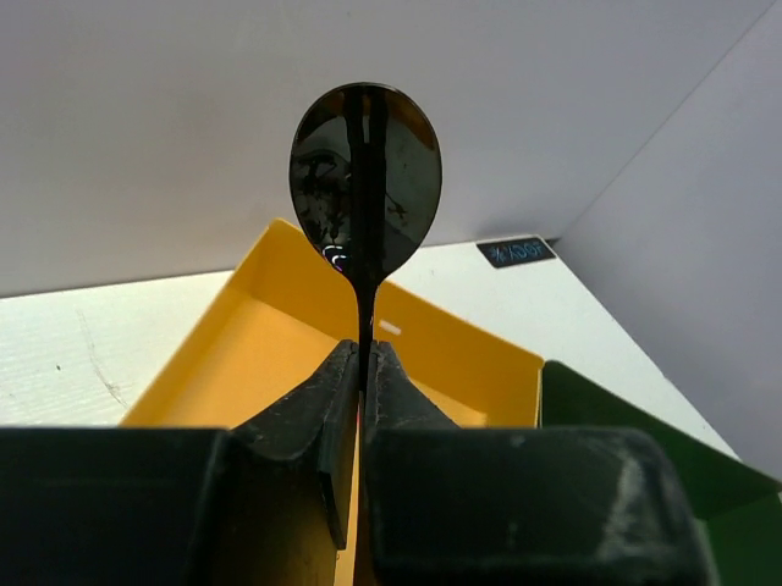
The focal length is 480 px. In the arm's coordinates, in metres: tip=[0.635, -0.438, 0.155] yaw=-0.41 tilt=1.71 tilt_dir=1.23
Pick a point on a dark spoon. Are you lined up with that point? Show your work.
Dark spoon: pixel (364, 183)
Going straight down, the gripper lands at: (364, 351)
Offset right in the picture ≈ -0.019 m
Offset up in the picture ≈ 0.012 m
Picture right, in the arm's axes = (cos(yaw), sin(yaw)) = (cos(-0.41), sin(-0.41)) = (0.917, -0.399)
Picture up, in the arm's axes = (-sin(yaw), cos(yaw)) = (0.399, 0.917)
Move = offset right · picture right + offset up · picture up = -0.019 · (0.917, -0.399) + 0.012 · (0.399, 0.917) = (-0.013, 0.019) m
Target = tip + move = (0.635, -0.438) + (-0.013, 0.019) = (0.622, -0.419) m
Length of the move = √((-0.013)² + 0.019²) = 0.023 m
Lined up (within 0.02 m)? 0.023 ≥ 0.02, so no
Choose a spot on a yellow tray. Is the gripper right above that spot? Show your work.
Yellow tray: pixel (258, 354)
Going straight down, the gripper lands at: (364, 351)
Offset right in the picture ≈ -0.021 m
Offset up in the picture ≈ 0.089 m
Picture right, in the arm's axes = (cos(yaw), sin(yaw)) = (cos(-0.41), sin(-0.41)) = (0.917, -0.399)
Picture up, in the arm's axes = (-sin(yaw), cos(yaw)) = (0.399, 0.917)
Move = offset right · picture right + offset up · picture up = -0.021 · (0.917, -0.399) + 0.089 · (0.399, 0.917) = (0.016, 0.090) m
Target = tip + move = (0.635, -0.438) + (0.016, 0.090) = (0.651, -0.348) m
Length of the move = √(0.016² + 0.090²) = 0.091 m
Lined up (within 0.02 m)? 0.091 ≥ 0.02, so no
